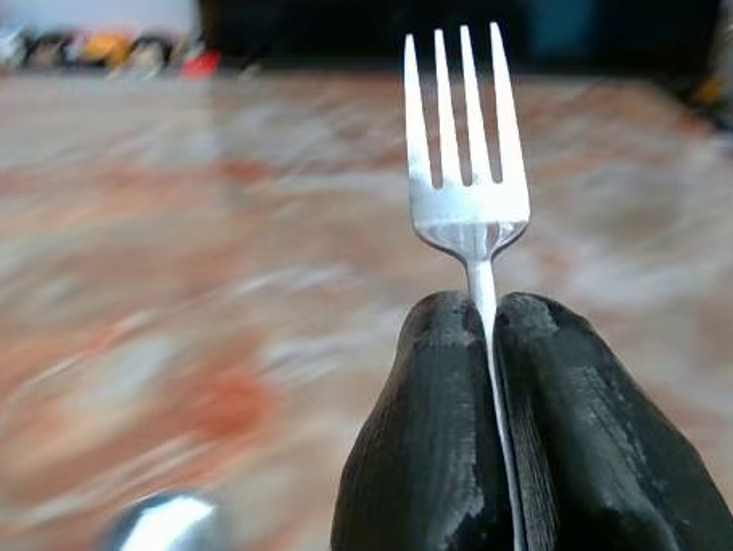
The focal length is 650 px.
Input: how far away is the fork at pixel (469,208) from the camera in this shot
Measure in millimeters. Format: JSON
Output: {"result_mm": 120}
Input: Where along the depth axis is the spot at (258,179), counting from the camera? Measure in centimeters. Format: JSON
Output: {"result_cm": 49.3}
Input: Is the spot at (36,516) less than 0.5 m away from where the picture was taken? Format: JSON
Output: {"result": true}
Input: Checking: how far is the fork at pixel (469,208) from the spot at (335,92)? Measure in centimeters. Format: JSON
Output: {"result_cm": 73.6}
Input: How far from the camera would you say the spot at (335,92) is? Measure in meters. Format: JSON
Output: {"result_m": 0.822}
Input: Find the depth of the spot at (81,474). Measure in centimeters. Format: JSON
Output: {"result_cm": 23.7}
